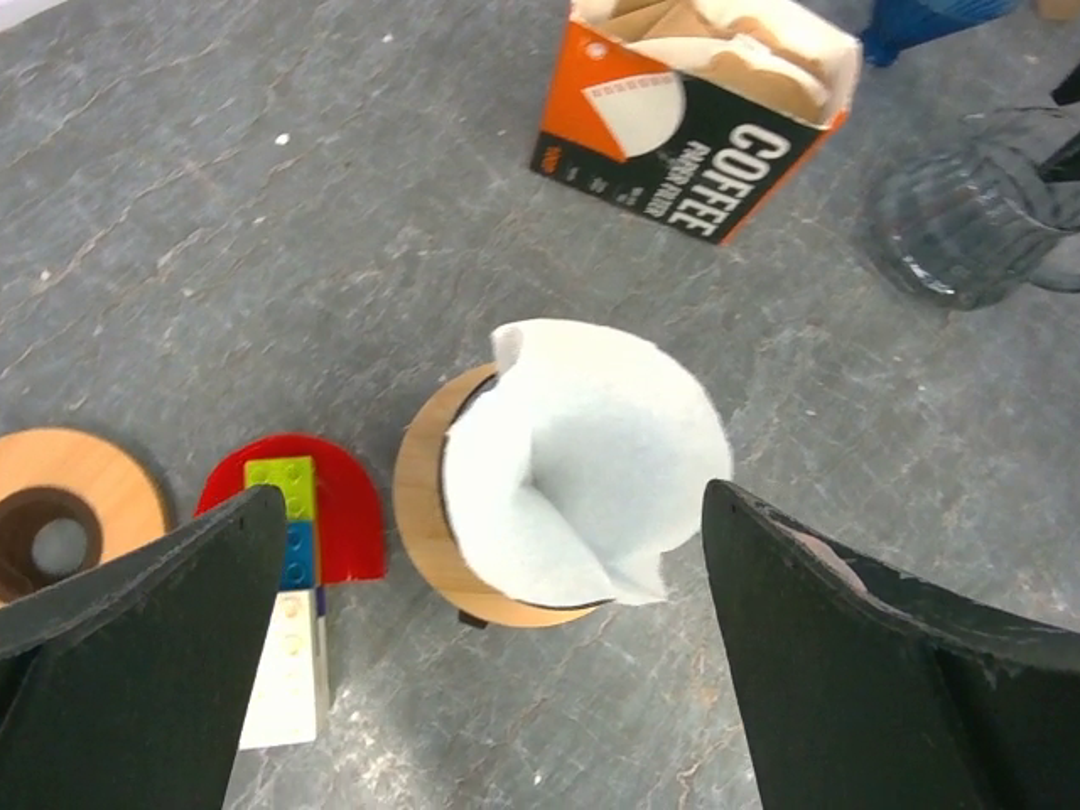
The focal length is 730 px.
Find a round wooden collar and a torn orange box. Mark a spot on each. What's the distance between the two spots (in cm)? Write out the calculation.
Round wooden collar: pixel (48, 473), depth: about 36.7 cm
Torn orange box: pixel (694, 110), depth: about 36.0 cm
Gap across the image: about 37.2 cm
Depth gap = 36.7 - 36.0 = 0.7 cm
Distance = sqrt(gap across the image^2 + depth gap^2) = sqrt(37.2^2 + 0.7^2) = 37.2 cm
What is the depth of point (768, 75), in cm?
36.7
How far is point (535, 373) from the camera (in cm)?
25.1
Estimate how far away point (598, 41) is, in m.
0.34
